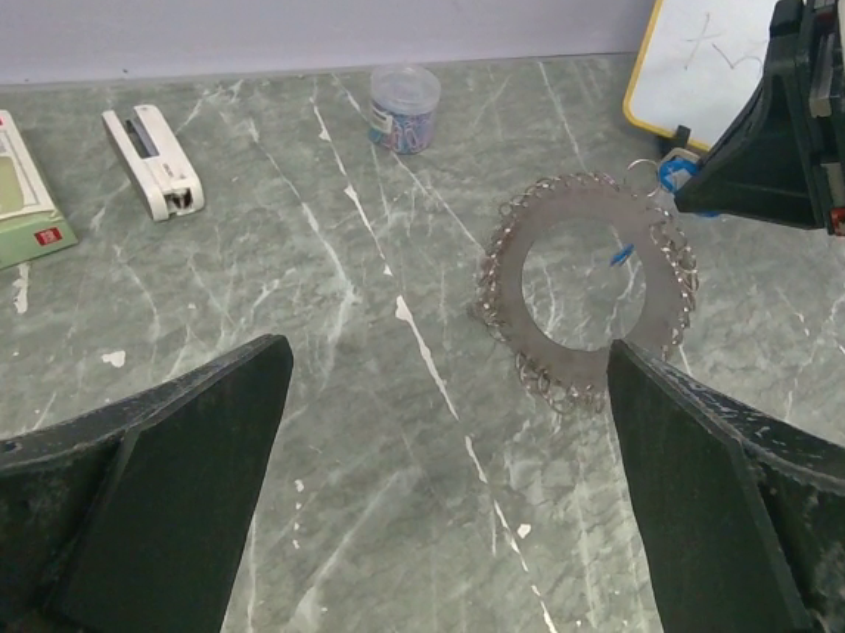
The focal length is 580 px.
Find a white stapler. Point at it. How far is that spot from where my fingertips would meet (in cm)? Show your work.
Where the fingertips would meet: pixel (475, 355), depth ≈ 14.9 cm
White stapler: pixel (152, 161), depth ≈ 40.6 cm
Forward = object depth - fingertip depth = 40.6 - 14.9 = 25.7 cm
Right of the fingertips ≈ -22.7 cm
Down from the fingertips ≈ -10.5 cm
Distance = √(forward² + right² + down²) = √(25.7² + (-22.7)² + (-10.5)²) = 35.9 cm
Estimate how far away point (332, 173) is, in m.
0.476
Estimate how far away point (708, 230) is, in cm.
53.8
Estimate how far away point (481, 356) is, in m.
0.398
